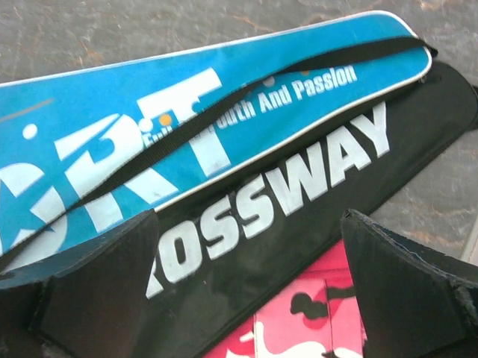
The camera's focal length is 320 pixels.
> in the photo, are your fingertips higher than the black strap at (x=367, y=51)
no
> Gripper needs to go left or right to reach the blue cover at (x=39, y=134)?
left
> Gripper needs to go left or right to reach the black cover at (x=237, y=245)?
left
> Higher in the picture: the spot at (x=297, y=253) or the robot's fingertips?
the robot's fingertips
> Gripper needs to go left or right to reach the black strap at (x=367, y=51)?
right
